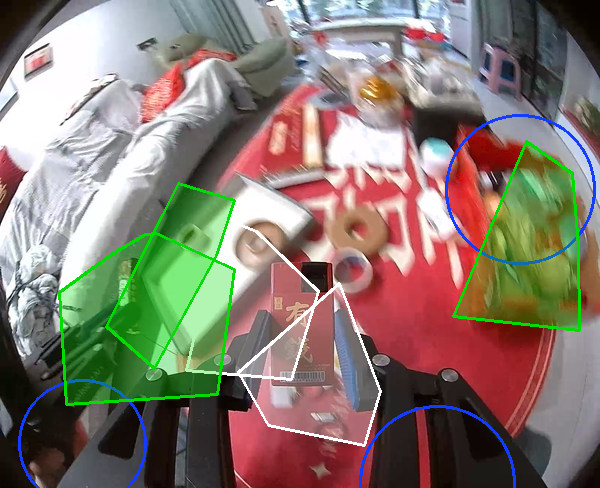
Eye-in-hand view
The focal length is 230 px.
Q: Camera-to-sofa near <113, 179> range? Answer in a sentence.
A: The estimated depth of the sofa near <113, 179> from the camera is 30.9 inches.
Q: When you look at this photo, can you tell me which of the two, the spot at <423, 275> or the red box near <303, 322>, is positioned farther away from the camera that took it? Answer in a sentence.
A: Measured from the camera, the farther of the spot at <423, 275> and the red box near <303, 322> is the spot at <423, 275>.
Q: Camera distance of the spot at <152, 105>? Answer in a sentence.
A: The spot at <152, 105> appears at a camera distance of 40.3 inches.
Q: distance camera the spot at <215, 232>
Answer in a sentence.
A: In camera coordinates, the spot at <215, 232> has a depth of 16.3 inches.
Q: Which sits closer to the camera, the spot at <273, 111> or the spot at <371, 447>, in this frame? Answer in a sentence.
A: Of the spot at <273, 111> and the spot at <371, 447>, nearest the camera position is the spot at <371, 447>.
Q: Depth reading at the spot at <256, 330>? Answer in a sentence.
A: The image puts the spot at <256, 330> at a depth of 3.7 inches.
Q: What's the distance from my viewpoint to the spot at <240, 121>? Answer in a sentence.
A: The spot at <240, 121> is at a depth of 61.0 inches.
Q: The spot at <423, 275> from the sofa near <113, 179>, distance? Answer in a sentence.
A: distance from the spot at <423, 275> to the sofa near <113, 179> is roughly 49.0 inches
